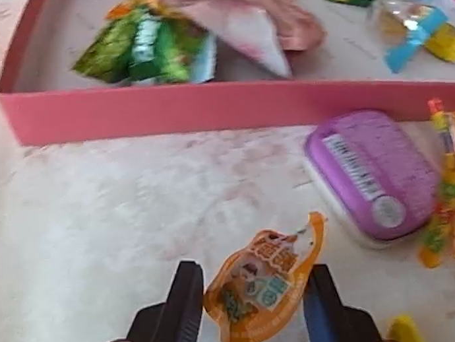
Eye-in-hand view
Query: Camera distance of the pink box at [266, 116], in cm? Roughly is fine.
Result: Maybe 18 centimeters.
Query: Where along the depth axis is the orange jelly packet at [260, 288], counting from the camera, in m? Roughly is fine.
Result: I'd estimate 0.11 meters.
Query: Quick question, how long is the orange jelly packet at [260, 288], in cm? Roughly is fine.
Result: Around 4 centimeters long.
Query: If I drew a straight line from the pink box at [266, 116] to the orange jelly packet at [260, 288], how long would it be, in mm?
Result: Close to 87 millimeters.
